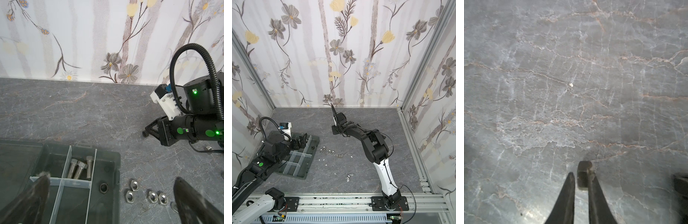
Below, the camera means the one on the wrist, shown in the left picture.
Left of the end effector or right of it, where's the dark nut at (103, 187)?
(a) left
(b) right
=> a
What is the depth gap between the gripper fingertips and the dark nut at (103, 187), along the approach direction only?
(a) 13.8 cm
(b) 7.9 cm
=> a
